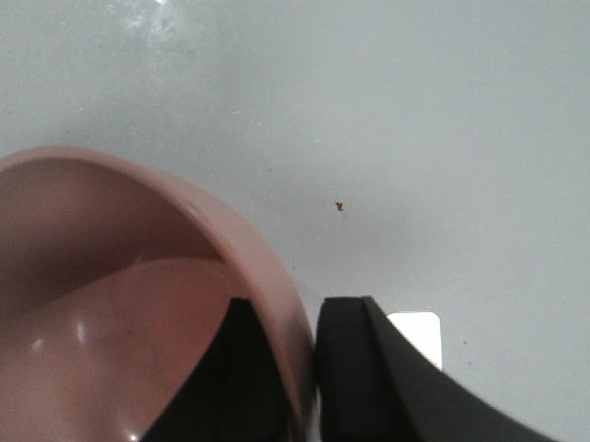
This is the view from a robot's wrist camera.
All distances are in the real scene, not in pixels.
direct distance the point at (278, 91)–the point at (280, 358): 5.5 inches
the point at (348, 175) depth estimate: 7.8 inches
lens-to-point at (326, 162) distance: 7.8 inches
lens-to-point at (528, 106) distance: 8.0 inches
